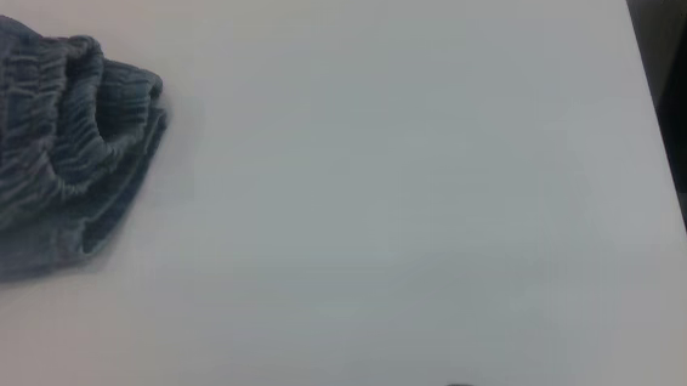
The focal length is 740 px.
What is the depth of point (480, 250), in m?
0.470
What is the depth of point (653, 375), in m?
0.425
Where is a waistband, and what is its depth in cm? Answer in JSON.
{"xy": [60, 123], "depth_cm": 44.3}
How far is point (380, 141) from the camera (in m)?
0.518
